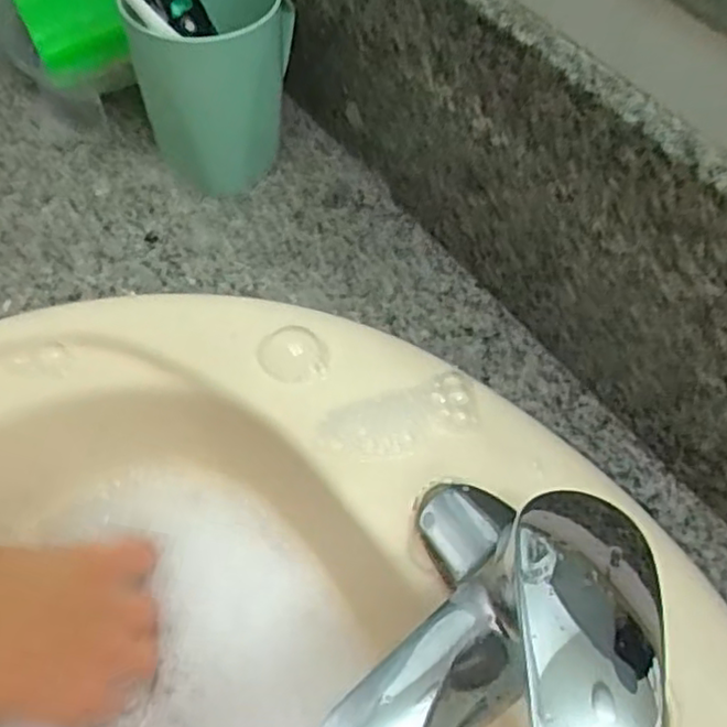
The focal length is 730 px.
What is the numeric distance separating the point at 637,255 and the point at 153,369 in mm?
236

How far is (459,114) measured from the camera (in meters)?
0.36

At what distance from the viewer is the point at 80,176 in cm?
46.1

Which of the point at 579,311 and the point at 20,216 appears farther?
the point at 20,216

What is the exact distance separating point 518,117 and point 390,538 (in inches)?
7.75

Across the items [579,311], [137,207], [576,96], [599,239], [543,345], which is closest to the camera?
[576,96]

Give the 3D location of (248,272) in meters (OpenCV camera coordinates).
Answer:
(-0.066, -0.052, 0.424)

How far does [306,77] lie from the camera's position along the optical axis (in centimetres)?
47.5

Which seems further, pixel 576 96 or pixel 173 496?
pixel 173 496

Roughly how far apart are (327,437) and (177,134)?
20.5 cm

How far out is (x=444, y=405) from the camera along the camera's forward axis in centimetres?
35.9

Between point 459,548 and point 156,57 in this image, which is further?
point 156,57

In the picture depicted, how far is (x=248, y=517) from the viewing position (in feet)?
1.26

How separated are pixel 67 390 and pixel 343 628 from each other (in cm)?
18.0

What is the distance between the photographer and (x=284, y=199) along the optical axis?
457 mm

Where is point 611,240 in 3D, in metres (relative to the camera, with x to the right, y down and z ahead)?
(0.108, -0.053, 0.317)

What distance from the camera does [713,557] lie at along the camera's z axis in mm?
343

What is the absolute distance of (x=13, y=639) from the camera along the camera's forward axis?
31.4 centimetres

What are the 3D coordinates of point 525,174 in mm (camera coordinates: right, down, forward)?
(77, -90, 347)

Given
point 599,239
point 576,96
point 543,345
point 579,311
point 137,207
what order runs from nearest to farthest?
1. point 576,96
2. point 599,239
3. point 579,311
4. point 543,345
5. point 137,207

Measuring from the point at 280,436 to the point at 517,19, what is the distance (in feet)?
0.70

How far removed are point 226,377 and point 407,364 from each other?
0.09 m

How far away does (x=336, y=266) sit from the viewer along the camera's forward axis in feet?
1.41
